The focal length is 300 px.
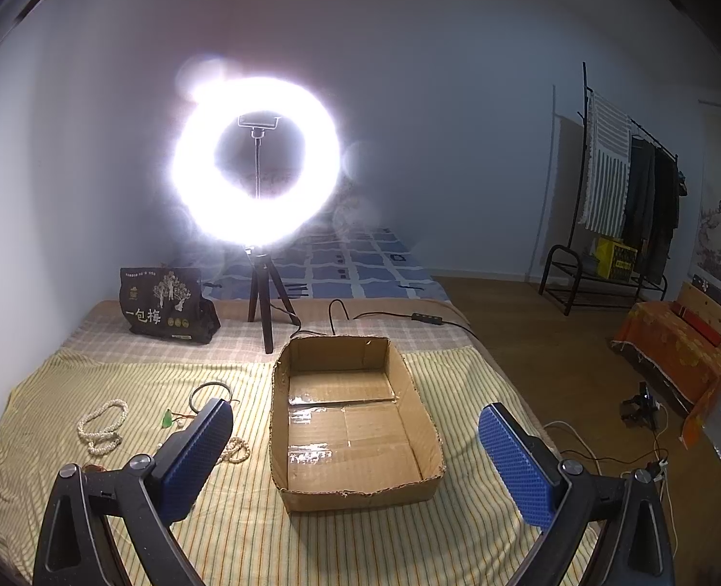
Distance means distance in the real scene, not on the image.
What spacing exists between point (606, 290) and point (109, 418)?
3.022 m

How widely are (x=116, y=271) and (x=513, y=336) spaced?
1.650 meters

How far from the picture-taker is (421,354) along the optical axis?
531mm

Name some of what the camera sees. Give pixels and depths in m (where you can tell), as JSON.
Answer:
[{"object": "open cardboard box", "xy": [404, 441], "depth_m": 0.346}, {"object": "pearl necklace", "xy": [103, 424]}, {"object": "clothes rack", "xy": [631, 194]}]

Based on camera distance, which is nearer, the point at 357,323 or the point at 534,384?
the point at 357,323

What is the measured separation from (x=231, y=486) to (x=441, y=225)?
1842 mm

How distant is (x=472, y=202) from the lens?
5.899ft

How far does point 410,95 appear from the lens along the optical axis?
4.898 ft

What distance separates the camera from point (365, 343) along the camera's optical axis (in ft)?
1.544

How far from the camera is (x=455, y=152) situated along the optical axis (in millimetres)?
1657

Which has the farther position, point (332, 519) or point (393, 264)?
point (393, 264)

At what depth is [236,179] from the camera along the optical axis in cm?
45.4

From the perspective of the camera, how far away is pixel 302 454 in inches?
12.51

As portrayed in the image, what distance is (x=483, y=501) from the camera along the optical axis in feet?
0.850

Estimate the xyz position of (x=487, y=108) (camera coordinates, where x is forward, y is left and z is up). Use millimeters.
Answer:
(1537, -825, 1214)

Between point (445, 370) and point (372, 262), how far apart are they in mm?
674

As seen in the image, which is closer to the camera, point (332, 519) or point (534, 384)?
point (332, 519)

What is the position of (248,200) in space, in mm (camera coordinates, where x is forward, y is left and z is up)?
(470, 190, 161)
